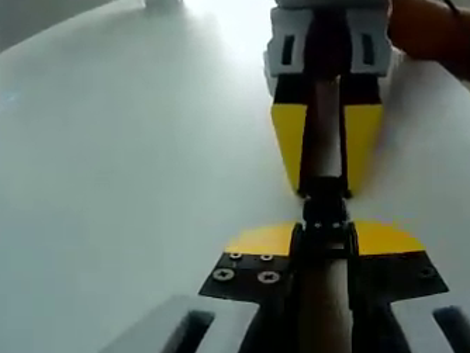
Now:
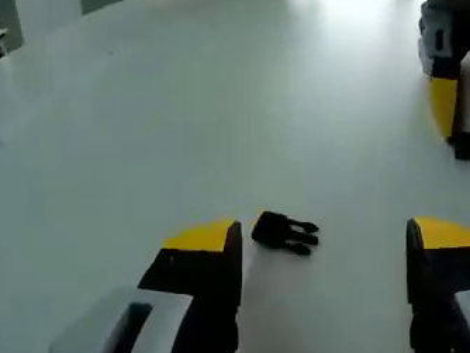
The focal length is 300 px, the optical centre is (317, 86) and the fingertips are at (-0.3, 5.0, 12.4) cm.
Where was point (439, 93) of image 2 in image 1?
[283, 124]
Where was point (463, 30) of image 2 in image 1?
[322, 33]
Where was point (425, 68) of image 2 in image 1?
[270, 90]
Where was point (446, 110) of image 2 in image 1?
[293, 148]
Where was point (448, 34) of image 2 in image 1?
[300, 41]
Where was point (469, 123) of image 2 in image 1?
[335, 159]
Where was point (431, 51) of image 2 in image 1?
[275, 67]
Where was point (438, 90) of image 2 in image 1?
[281, 120]
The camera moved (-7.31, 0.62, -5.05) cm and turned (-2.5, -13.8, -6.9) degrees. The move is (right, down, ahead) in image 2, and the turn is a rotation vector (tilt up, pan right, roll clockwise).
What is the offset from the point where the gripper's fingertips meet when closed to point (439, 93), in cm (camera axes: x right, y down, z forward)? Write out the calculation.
Match in image 1: (283, 124)
Lens distortion: too large to triangulate
Depth: about 21.9 cm
Right of the camera: about 9.5 cm
Down from the camera: about 0.6 cm
From the fingertips = (right, down, depth) - fingertips = (9.5, 0.6, 21.9) - (-0.3, 5.0, 12.4) = (9.8, -4.4, 9.5) cm
If I closed now, would that point be between the fingertips? no
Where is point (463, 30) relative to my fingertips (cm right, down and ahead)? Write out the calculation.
Match in image 1: (322, 33)
Lens distortion: too large to triangulate
Depth: about 26.5 cm
Right of the camera: about 14.3 cm
Down from the camera: about -5.5 cm
From the fingertips = (right, down, depth) - fingertips = (14.3, -5.5, 26.5) - (-0.3, 5.0, 12.4) = (14.6, -10.5, 14.1) cm
If I closed now, would that point be between the fingertips? no
